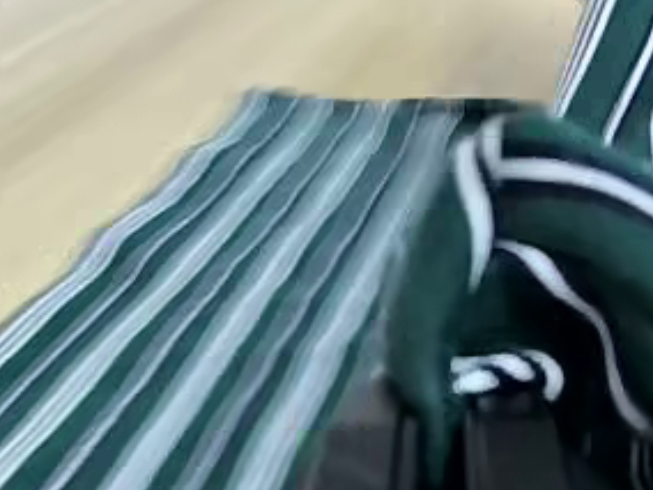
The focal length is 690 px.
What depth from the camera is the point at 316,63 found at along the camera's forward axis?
415mm

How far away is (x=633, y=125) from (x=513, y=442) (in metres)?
0.10

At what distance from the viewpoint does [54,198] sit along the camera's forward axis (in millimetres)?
320

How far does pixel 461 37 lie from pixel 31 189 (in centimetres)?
24.7

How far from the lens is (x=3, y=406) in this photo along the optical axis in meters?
0.22

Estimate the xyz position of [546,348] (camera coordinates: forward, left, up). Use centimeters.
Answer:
(8.2, -2.7, -1.2)

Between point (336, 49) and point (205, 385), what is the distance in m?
0.27

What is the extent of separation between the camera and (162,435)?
19.9 centimetres

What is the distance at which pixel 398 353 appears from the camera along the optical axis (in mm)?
78

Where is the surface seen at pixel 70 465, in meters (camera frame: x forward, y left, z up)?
(0.194, 0.072, -0.062)

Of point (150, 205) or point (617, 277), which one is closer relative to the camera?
point (617, 277)

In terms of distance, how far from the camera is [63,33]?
0.51m

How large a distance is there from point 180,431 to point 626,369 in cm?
15.0

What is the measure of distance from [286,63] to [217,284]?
0.661ft

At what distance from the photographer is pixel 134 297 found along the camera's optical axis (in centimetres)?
25.4

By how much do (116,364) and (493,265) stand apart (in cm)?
17.3

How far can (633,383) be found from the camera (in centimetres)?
7.8

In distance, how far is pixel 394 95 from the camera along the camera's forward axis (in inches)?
14.33

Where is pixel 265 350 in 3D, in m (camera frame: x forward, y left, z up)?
(0.223, 0.020, -0.034)

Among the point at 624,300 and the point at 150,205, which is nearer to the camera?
the point at 624,300
